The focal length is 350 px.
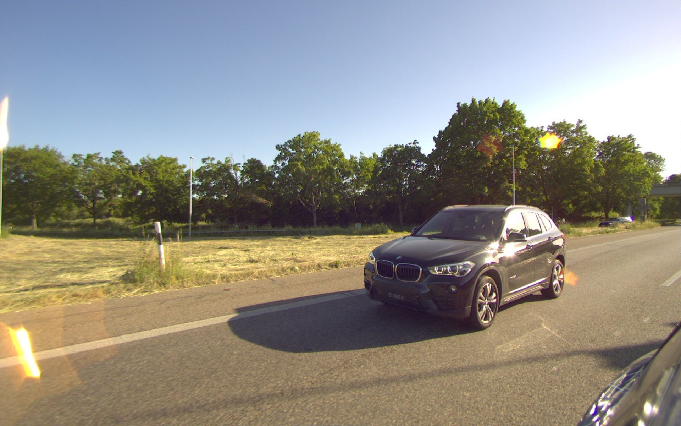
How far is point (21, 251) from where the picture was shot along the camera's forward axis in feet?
69.8

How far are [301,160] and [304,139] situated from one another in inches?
131

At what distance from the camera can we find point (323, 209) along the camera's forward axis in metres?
59.6

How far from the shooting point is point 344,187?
4867 cm

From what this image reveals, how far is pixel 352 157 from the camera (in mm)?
56427

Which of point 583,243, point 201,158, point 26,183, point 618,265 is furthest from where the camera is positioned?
point 26,183

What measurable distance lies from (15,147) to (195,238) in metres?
43.9

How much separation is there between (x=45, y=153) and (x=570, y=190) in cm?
8128

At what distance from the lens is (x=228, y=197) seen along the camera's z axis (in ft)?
151

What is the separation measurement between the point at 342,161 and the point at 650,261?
120 ft

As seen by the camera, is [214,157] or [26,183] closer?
[214,157]

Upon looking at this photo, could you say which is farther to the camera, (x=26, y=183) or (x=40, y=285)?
(x=26, y=183)

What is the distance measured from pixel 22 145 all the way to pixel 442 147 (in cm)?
6494

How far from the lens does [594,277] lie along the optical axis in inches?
317

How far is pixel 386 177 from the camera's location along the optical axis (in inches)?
1938

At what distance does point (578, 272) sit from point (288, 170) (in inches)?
1746

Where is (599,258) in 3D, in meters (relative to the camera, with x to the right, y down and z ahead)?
(8.44, 1.53, 11.26)

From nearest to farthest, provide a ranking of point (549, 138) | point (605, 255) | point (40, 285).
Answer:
point (40, 285) < point (605, 255) < point (549, 138)

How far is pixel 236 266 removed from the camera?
954 centimetres

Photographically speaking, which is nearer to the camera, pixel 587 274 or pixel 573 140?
pixel 587 274

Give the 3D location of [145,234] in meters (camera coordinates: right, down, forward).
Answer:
(-21.55, 2.72, 39.81)

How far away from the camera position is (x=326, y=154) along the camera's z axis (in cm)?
4563

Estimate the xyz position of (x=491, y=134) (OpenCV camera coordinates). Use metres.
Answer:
(18.30, -8.43, 41.34)
